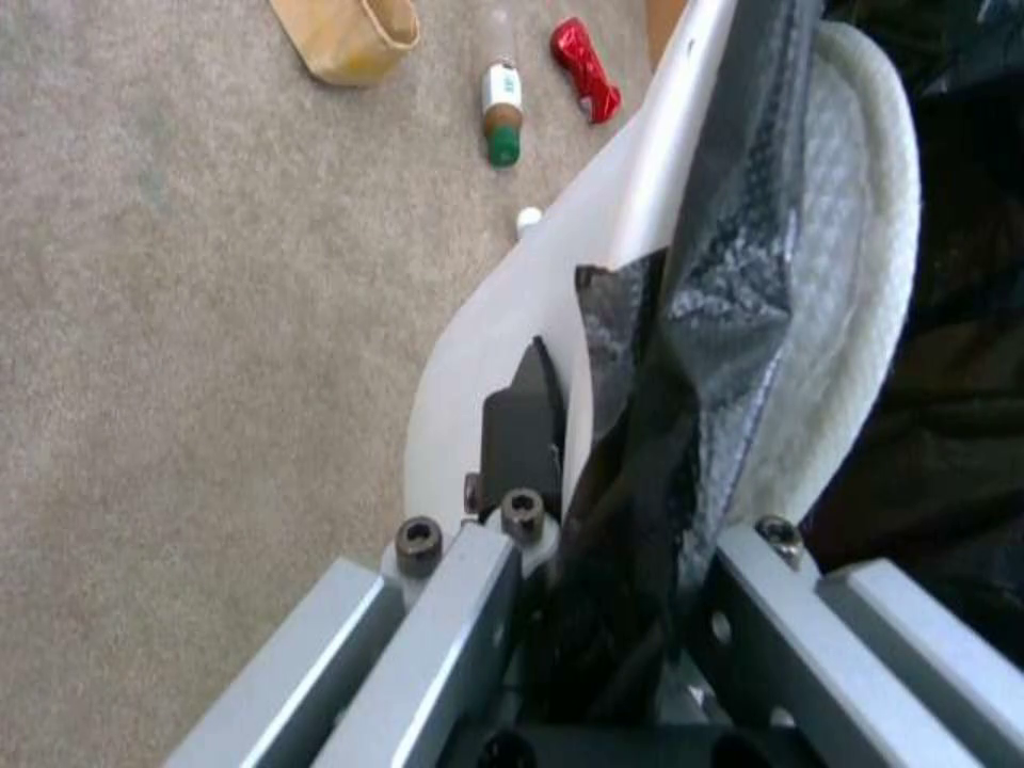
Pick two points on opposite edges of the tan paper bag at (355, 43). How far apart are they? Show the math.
Real span: about 12.5 cm
Opposite edges: (291, 43), (418, 43)
Span in the image = 418 - 291 = 127 px
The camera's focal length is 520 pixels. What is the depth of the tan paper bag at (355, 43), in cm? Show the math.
Distance = focal length * real span / span in the image = 520 * 12.5 / 127 = 51.2 cm
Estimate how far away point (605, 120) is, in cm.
82.2
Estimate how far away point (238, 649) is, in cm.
36.5
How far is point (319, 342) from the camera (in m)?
0.459
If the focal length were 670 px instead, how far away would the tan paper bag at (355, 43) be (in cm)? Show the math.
Distance = focal length * real span / span in the image = 670 * 12.5 / 127 = 65.9 cm
